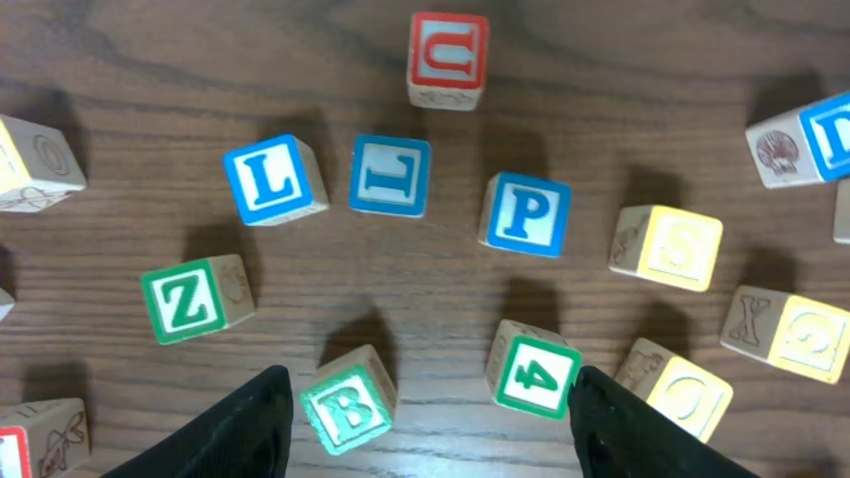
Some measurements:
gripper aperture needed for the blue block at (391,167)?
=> 3.0 centimetres
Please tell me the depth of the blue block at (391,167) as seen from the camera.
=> 17.2 centimetres
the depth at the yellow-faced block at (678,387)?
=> 17.4 centimetres
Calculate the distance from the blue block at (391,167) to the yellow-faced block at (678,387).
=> 14.6 centimetres
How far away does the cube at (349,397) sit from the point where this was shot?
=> 17.3 centimetres
